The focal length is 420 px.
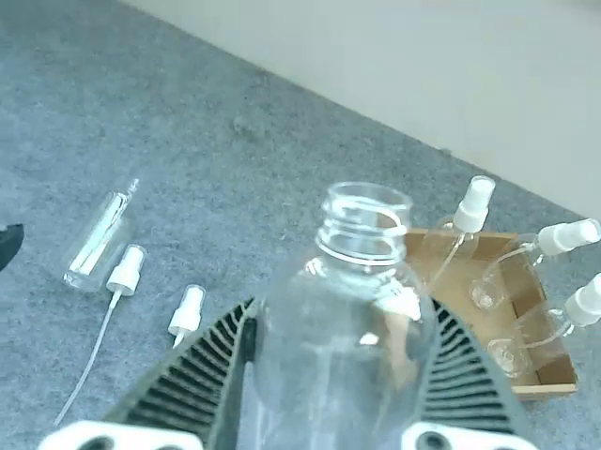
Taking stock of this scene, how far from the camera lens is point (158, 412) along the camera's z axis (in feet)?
0.269

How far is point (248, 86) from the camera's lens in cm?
54.5

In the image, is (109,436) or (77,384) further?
(77,384)

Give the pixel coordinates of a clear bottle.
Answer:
(362, 300)

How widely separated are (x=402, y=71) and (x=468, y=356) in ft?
1.475

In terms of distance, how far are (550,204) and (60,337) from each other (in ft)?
1.756

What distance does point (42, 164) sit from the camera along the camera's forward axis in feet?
1.405

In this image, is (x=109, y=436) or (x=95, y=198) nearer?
(x=109, y=436)

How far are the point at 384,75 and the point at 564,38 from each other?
0.604 feet

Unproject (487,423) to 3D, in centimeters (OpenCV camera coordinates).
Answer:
(3.4, 3.8, 8.1)

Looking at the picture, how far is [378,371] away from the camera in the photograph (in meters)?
0.101

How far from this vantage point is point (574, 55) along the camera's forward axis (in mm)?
402

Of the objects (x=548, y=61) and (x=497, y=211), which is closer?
(x=548, y=61)

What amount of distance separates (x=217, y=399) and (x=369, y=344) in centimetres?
3.6

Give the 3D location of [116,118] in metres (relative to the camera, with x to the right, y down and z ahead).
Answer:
(-0.218, -0.120, 0.478)

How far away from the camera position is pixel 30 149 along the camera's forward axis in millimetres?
436

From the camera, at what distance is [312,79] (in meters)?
0.549

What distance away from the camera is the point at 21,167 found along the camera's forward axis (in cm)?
42.3
